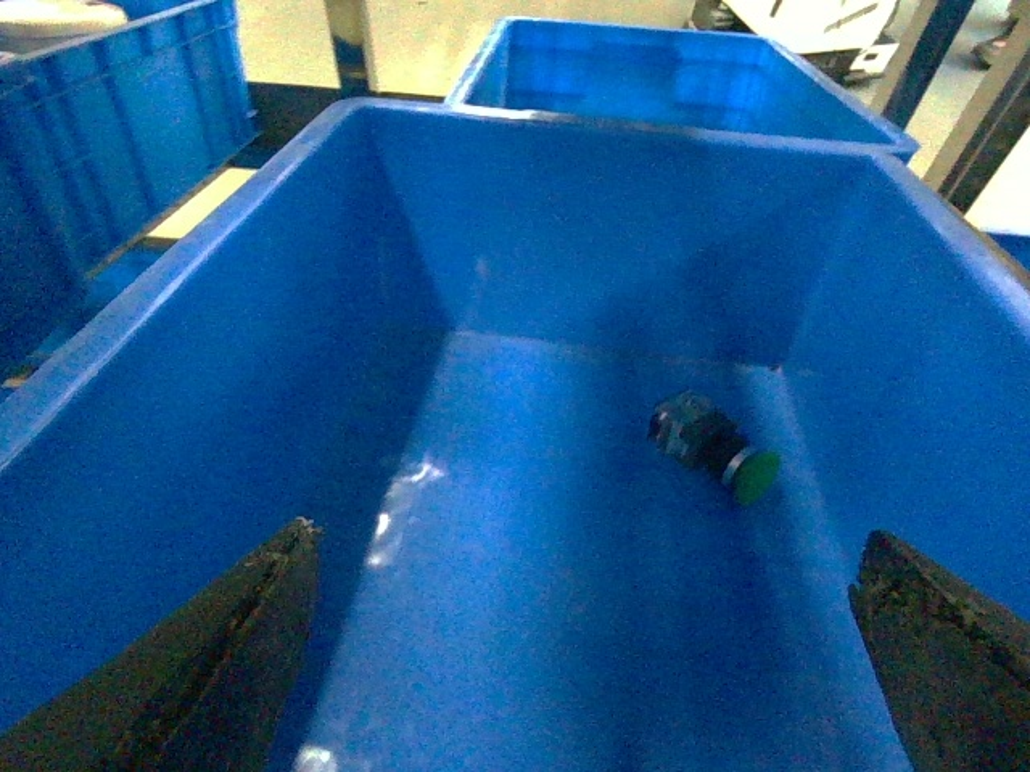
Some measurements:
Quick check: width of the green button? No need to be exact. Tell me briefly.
4 cm
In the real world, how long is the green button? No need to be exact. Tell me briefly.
My estimate is 8 cm.
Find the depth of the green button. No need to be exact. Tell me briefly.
Close to 39 cm.
